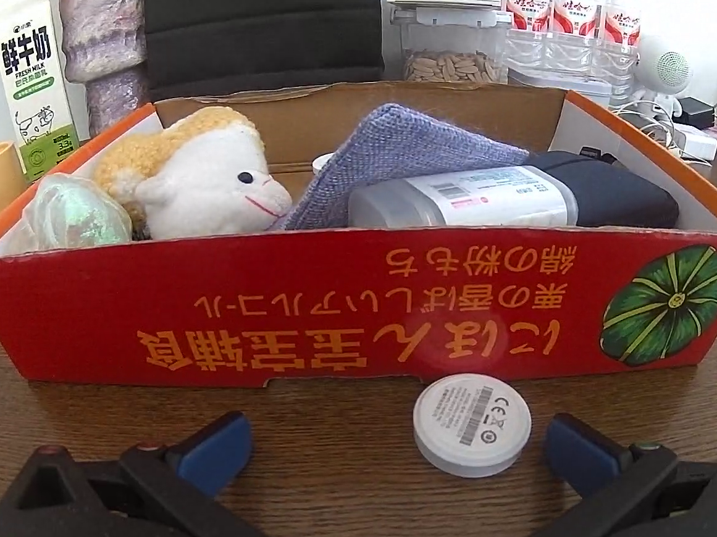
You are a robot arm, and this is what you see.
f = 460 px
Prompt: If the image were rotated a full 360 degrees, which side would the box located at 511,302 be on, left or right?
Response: right

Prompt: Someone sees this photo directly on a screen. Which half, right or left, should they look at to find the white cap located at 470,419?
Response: right

